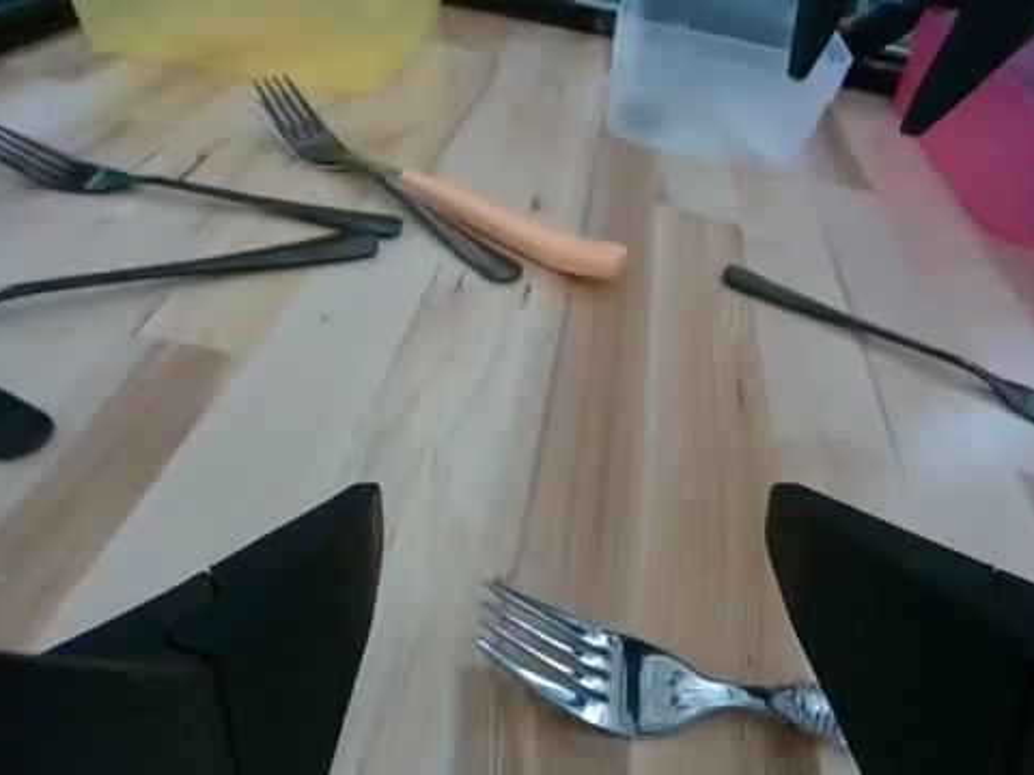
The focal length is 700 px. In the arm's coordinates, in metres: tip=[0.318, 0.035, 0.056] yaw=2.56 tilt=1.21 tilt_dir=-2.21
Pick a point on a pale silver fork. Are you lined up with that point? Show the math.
Pale silver fork: pixel (604, 677)
Where the gripper would land if lowered straight down: (514, 709)
Error right in the image ≈ 0.020 m
Error up in the image ≈ 0.007 m
Image right, in the arm's axes = (cos(yaw), sin(yaw)) = (cos(2.56), sin(2.56)) = (-0.836, 0.549)
Image up, in the arm's axes = (-sin(yaw), cos(yaw)) = (-0.549, -0.836)
Move = error right · image right + error up · image up = 0.020 · (-0.836, 0.549) + 0.007 · (-0.549, -0.836) = (-0.021, 0.005) m
New position = tip + move = (0.318, 0.035) + (-0.021, 0.005) = (0.297, 0.040) m
Length of the move = √((-0.021)² + 0.005²) = 0.022 m
Lined up (within 0.02 m)? 0.022 ≥ 0.02, so no
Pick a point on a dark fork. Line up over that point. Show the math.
Dark fork: pixel (24, 153)
Where the gripper would land if lowered straight down: (514, 709)
Error right in the image ≈ -0.208 m
Error up in the image ≈ 0.210 m
Image right, in the arm's axes = (cos(yaw), sin(yaw)) = (cos(2.56), sin(2.56)) = (-0.836, 0.549)
Image up, in the arm's axes = (-sin(yaw), cos(yaw)) = (-0.549, -0.836)
Move = error right · image right + error up · image up = -0.208 · (-0.836, 0.549) + 0.210 · (-0.549, -0.836) = (0.059, -0.290) m
New position = tip + move = (0.318, 0.035) + (0.059, -0.290) = (0.377, -0.255) m
Length of the move = √(0.059² + (-0.290)²) = 0.296 m
Lined up before moving (within 0.02 m)? 0.296 ≥ 0.02, so no
